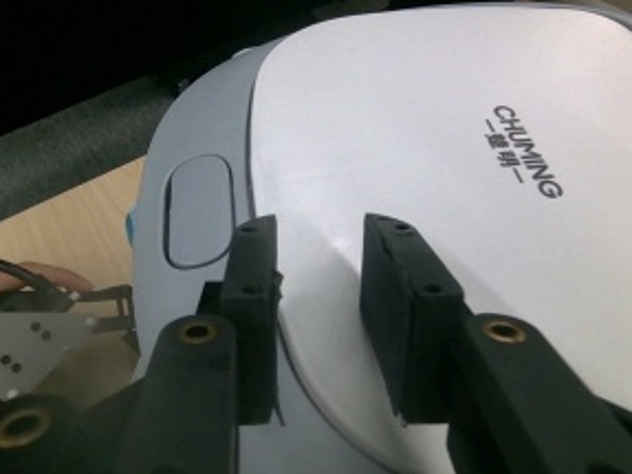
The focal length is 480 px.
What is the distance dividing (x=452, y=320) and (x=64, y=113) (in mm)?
1777

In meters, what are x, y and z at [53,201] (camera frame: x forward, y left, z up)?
(0.468, 0.268, 0.036)

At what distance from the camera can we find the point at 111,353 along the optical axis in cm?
35.5

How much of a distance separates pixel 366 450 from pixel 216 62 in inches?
67.23

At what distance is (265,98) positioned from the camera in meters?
0.164

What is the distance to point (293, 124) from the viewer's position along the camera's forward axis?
158 millimetres

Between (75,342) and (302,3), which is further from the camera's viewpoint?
(302,3)

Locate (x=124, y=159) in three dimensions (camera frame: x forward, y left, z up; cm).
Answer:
(144.7, 59.9, 24.1)

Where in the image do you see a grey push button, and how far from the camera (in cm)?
(199, 212), 13.6 cm

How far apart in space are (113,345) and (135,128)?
1324 millimetres

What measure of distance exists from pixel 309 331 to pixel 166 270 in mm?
48

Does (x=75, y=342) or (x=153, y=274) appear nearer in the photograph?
(x=153, y=274)

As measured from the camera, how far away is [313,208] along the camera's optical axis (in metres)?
0.129

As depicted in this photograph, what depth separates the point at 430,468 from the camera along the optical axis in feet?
0.276

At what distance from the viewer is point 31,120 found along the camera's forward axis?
1401 millimetres

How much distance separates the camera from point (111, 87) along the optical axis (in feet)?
4.840

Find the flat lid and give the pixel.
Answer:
(474, 184)

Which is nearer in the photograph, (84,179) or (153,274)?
(153,274)

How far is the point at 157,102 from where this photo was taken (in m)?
1.591
